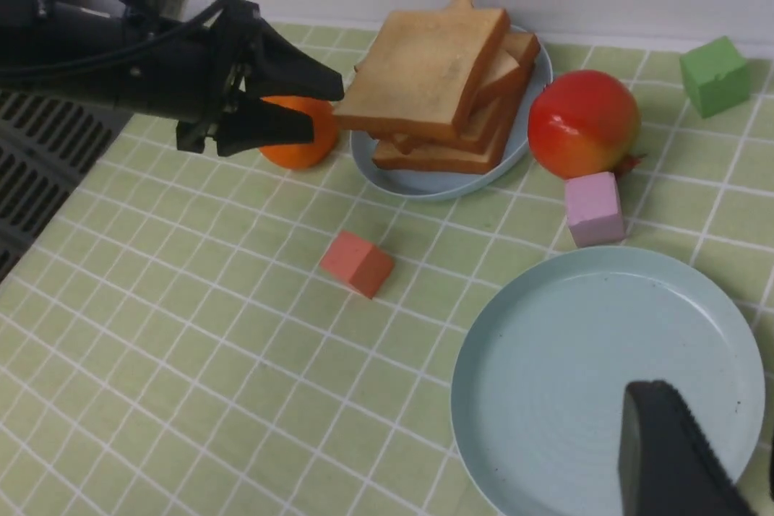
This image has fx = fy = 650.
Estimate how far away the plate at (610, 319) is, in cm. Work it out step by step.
Real size ≈ 18.7 cm
Edge pixels: (455, 436), (750, 330)
Size in the image = √((750 − 455)² + (436 − 330)²) = 313 px
Distance from the camera = focal length × real size / size in the image = 650 × 18.7 / 313 = 38.8 cm
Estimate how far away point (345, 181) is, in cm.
59.2
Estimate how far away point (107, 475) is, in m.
0.532
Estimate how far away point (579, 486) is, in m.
0.384
